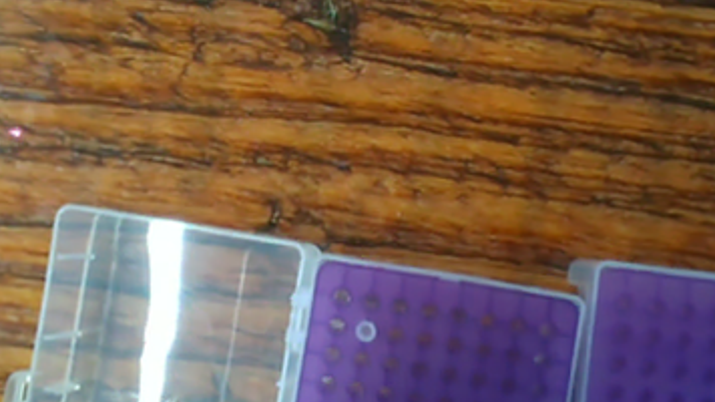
Let me know the depth of the surface at (579, 386). (in cm) No need to be exact.
=> 27 centimetres
Guess how far the surface at (340, 328) is from the lens. (in cm) No need to be exact.
=> 27 centimetres
Depth reading at the surface at (165, 141)? (in cm) No need to be exact.
=> 32 centimetres
The surface at (497, 115) is how far from the camera? (in cm) No need to be exact.
=> 31 centimetres
Not the pixel distance, the real one: how far is the surface at (579, 386) from the surface at (165, 141)? (in cm) No need to be exact.
=> 16 centimetres
